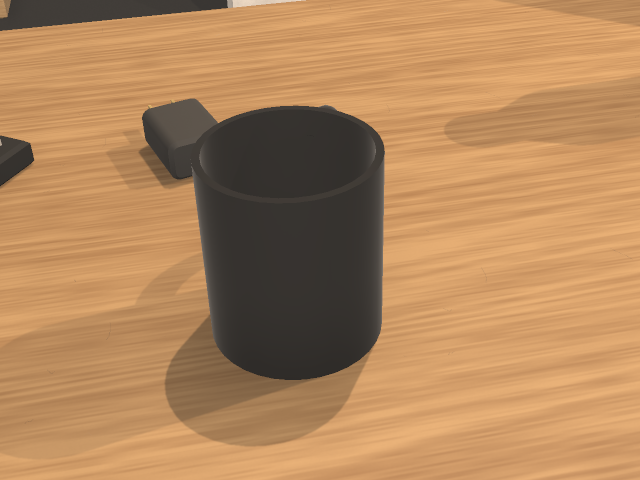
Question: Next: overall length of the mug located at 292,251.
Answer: about 10.1 cm

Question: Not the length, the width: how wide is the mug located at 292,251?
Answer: about 6.3 cm

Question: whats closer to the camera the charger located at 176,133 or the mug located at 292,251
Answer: the mug

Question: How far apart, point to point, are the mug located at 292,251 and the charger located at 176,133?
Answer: about 16.6 cm

